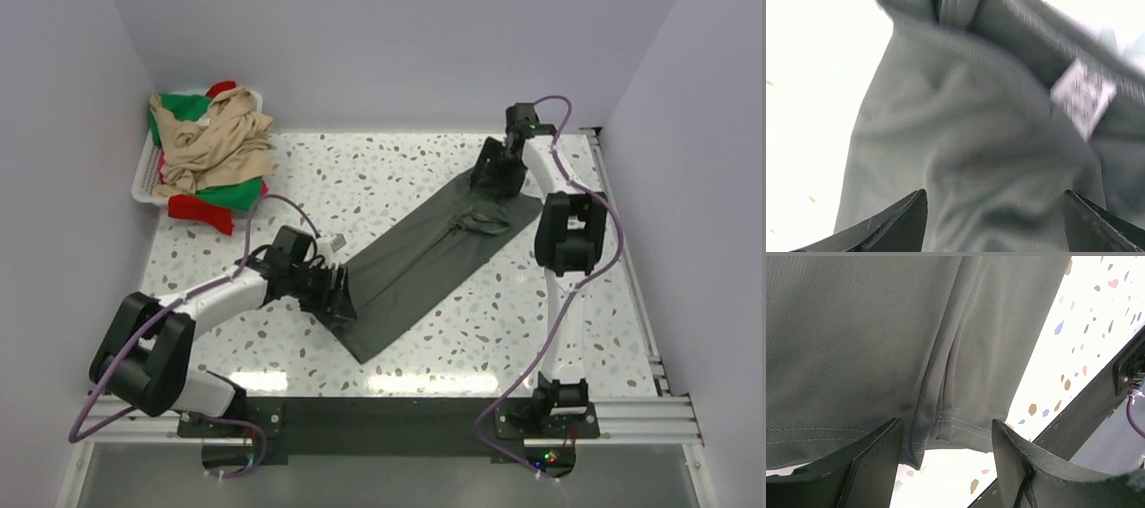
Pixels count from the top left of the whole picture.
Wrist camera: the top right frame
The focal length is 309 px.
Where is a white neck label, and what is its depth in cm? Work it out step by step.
Location: (1083, 95)
Endpoints: (1059, 78), (1103, 113)
Span in the image = √((1103 − 1059)² + (113 − 78)²) = 56 px
Real span ≈ 2.4 cm
Depth = focal length × real span ÷ span in the image = 309 × 2.4 ÷ 56 = 13.2 cm
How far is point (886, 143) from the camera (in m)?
0.171
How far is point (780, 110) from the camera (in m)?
0.186
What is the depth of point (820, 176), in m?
0.209
